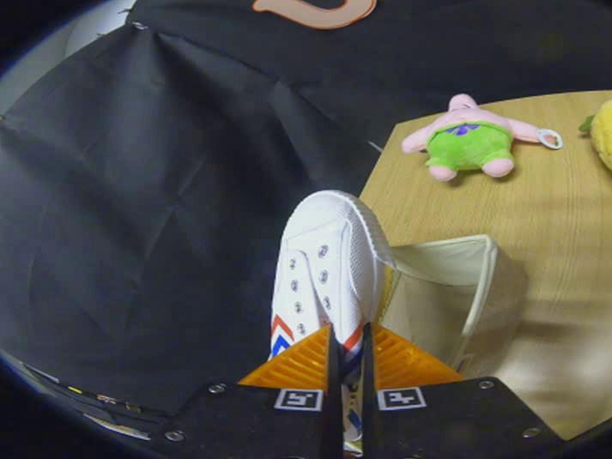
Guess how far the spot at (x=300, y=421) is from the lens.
5.8 cm or so.

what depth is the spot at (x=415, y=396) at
That's 6.4 cm.

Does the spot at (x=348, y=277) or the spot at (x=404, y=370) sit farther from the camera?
It would be the spot at (x=348, y=277).

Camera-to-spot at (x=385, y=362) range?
Estimated at 9.6 cm.

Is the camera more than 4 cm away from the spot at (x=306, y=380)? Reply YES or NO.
YES.

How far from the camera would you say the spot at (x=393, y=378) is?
About 8.4 cm from the camera.

